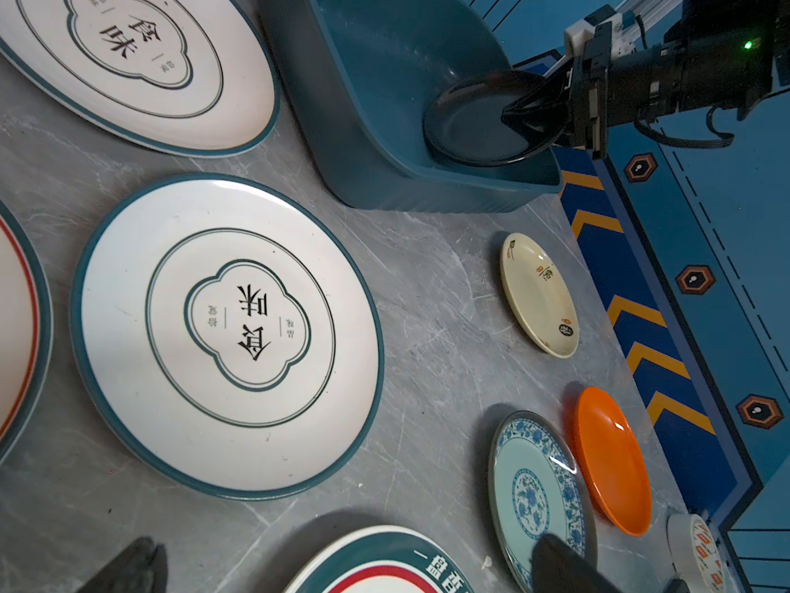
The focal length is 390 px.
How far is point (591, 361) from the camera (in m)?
0.527
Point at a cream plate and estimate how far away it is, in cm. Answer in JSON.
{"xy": [535, 288], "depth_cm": 49.3}
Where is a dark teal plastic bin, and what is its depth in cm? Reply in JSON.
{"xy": [367, 58], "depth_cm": 41.9}
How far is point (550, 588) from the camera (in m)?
0.089
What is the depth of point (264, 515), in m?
0.208
